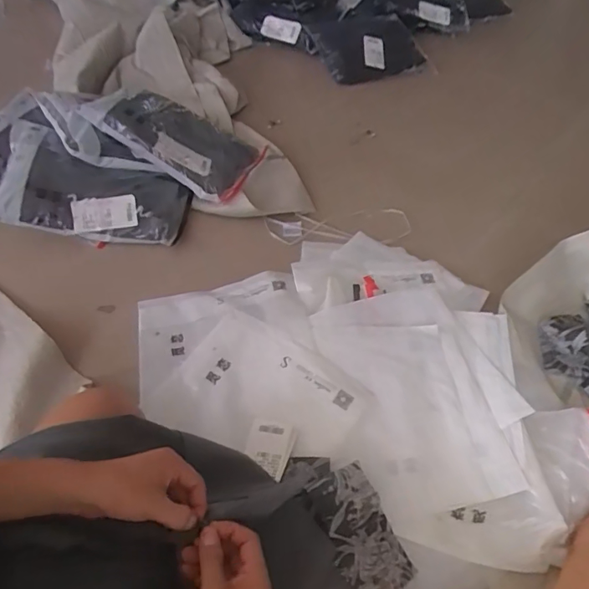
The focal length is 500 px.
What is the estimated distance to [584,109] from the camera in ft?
5.145

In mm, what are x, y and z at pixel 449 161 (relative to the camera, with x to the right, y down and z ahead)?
(444, -379, 1434)

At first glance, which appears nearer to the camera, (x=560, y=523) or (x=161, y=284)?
(x=560, y=523)

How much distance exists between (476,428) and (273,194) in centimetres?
60.4

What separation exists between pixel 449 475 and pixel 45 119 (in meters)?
1.017

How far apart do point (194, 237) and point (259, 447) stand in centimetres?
47.5

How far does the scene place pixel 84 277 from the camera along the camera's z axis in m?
0.946

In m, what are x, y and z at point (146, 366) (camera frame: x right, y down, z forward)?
(-0.247, 0.119, 0.837)

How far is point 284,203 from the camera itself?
106.0 centimetres

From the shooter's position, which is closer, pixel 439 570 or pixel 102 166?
pixel 439 570

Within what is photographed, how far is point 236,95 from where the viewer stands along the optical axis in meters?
1.340

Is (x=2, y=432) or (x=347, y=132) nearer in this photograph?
(x=2, y=432)

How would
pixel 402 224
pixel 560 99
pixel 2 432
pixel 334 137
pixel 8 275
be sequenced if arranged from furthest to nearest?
1. pixel 560 99
2. pixel 334 137
3. pixel 402 224
4. pixel 8 275
5. pixel 2 432

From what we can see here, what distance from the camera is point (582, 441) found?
2.422 ft

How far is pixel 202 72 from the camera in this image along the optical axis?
1.381 metres

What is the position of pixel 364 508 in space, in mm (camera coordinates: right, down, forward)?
(88, 271, 635)

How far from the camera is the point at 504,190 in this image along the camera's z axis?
1.392 m

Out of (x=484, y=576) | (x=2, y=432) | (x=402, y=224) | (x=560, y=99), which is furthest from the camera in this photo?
(x=560, y=99)

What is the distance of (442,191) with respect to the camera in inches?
54.29

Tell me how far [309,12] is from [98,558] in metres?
1.778

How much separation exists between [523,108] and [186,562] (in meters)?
1.602

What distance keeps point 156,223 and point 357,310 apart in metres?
0.426

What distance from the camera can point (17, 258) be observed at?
3.053 ft
